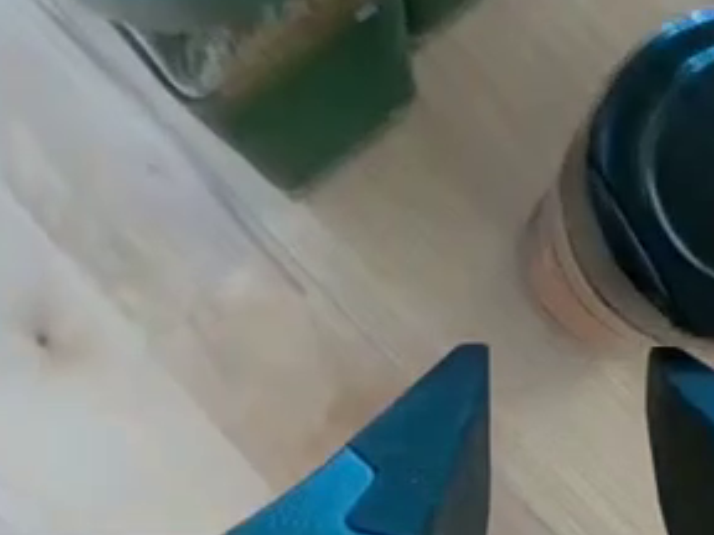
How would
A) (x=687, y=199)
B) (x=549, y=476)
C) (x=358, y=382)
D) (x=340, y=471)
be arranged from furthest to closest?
(x=358, y=382), (x=549, y=476), (x=687, y=199), (x=340, y=471)

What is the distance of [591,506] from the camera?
0.626ft

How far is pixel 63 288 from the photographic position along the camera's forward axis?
10.17 inches

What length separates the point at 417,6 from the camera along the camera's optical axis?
17.9 cm

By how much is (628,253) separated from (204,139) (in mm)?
186

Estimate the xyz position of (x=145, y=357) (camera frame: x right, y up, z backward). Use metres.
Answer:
(-0.061, -0.027, -0.253)

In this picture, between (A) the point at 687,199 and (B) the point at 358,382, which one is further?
(B) the point at 358,382

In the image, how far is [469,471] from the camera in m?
0.08

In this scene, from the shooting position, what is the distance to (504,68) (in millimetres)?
204

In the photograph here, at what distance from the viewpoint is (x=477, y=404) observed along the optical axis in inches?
3.37

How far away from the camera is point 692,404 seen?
0.267 ft

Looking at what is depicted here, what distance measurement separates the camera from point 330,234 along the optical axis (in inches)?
8.06

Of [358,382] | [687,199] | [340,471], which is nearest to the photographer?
[340,471]

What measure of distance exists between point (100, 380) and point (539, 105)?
0.497 feet

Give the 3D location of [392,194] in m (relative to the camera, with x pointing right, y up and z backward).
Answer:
(0.010, 0.019, -0.204)

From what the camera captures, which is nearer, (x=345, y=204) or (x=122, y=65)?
(x=345, y=204)

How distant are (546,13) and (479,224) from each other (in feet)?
0.19

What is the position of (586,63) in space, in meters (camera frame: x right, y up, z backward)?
(0.060, 0.054, -0.202)

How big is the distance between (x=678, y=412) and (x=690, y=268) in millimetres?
18

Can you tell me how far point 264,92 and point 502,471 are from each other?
0.11m

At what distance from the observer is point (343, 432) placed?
24.4 centimetres

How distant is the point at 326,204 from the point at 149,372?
8.5cm

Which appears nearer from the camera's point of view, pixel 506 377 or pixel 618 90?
pixel 618 90
